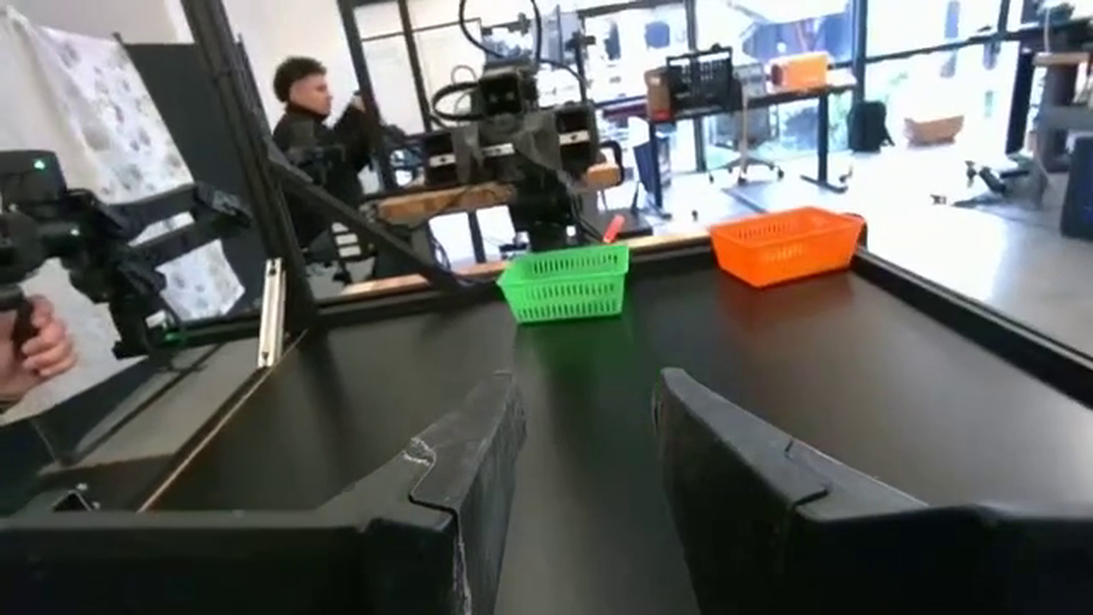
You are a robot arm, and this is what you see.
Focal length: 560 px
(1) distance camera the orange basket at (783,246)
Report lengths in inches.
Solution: 25.4 inches.
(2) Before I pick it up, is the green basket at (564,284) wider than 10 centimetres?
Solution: Yes.
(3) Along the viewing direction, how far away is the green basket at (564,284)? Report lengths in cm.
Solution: 63.0 centimetres.
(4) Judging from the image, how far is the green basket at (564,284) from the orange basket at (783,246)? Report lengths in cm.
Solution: 25.8 centimetres.
